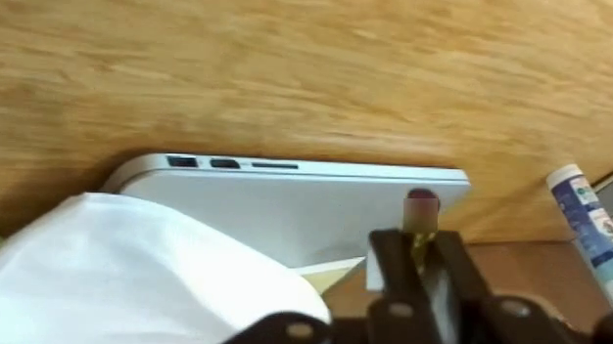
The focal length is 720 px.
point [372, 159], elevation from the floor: 0.000 m
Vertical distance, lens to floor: 0.135 m
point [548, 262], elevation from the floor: 0.019 m
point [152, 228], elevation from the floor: 0.020 m
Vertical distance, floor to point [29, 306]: 0.024 m
